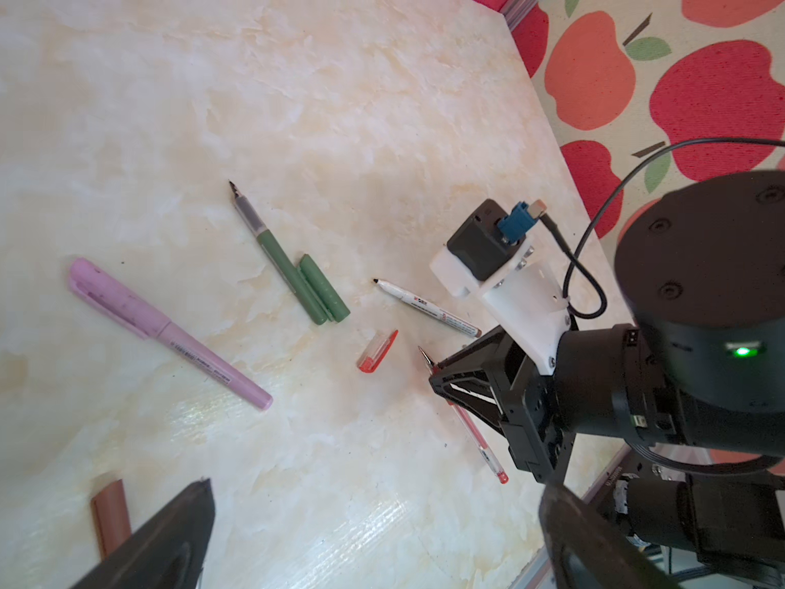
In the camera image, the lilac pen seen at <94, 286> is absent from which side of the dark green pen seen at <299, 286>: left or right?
right
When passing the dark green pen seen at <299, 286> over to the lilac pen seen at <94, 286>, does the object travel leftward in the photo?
yes
